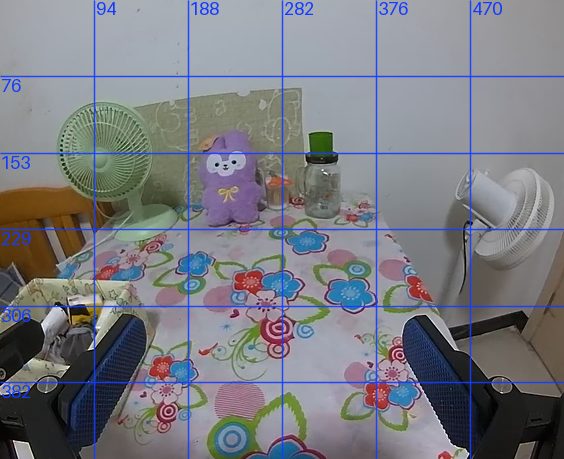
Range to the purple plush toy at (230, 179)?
Roughly 688 mm
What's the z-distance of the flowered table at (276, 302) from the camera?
Roughly 469 mm
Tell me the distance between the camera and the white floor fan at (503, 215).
Roughly 657 mm
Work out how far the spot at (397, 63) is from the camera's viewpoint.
Roughly 674 mm
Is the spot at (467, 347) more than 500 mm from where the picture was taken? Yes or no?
Yes
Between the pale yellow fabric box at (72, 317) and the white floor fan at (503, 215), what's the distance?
Roughly 915 mm
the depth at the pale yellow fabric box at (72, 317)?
Roughly 327 mm
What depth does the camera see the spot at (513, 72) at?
Roughly 655 mm
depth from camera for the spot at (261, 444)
Roughly 267 mm
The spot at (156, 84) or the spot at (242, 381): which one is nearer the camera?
The spot at (242, 381)
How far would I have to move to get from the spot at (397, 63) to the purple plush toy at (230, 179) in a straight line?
Roughly 513 mm
